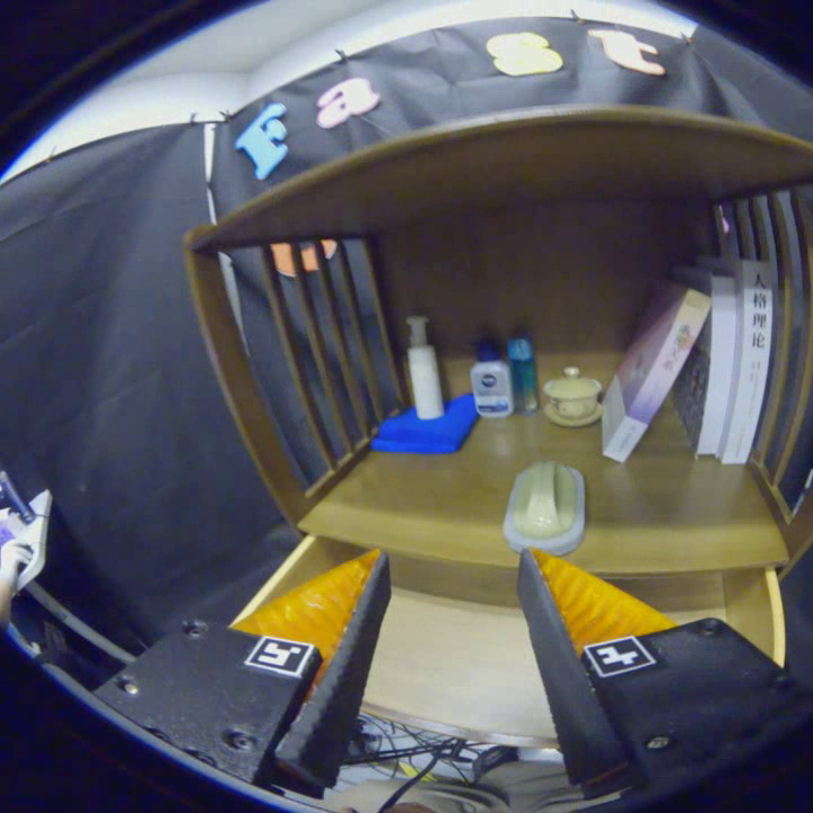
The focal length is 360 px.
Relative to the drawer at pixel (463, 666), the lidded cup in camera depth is farther.
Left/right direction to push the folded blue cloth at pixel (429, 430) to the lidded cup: right.
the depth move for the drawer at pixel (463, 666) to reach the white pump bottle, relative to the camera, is farther
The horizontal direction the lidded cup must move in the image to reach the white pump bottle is left.
